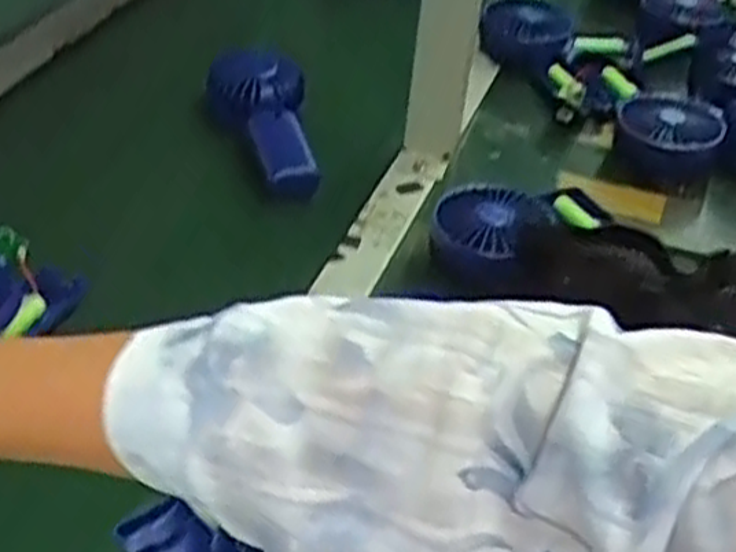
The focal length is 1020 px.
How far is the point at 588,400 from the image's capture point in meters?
0.28

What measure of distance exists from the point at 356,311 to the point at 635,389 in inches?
3.60

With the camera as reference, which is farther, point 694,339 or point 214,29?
point 214,29

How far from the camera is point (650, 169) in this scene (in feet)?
2.57

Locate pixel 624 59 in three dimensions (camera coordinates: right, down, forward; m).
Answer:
(0.202, -0.170, 0.806)

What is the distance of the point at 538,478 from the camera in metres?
0.29

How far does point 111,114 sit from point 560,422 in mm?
664

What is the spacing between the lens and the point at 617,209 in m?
0.76

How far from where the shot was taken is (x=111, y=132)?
0.86 meters

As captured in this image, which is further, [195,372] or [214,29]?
[214,29]

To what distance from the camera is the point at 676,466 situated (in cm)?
26.2

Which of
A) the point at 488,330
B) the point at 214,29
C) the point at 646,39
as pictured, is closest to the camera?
the point at 488,330

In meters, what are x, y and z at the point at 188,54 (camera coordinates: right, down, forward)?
(-0.149, -0.184, 0.843)

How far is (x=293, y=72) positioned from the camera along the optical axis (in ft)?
2.56

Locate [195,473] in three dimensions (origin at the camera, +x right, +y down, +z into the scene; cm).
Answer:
(-5.6, 6.5, 33.3)

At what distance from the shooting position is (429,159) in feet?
2.44

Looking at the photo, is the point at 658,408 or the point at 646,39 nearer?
the point at 658,408

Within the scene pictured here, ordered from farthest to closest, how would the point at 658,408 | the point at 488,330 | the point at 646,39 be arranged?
1. the point at 646,39
2. the point at 488,330
3. the point at 658,408

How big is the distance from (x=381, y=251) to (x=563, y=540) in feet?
1.35

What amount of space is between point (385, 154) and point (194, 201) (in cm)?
16.8

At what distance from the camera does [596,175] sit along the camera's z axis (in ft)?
2.64

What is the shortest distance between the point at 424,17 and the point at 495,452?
16.83 inches

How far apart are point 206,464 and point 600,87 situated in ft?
1.74
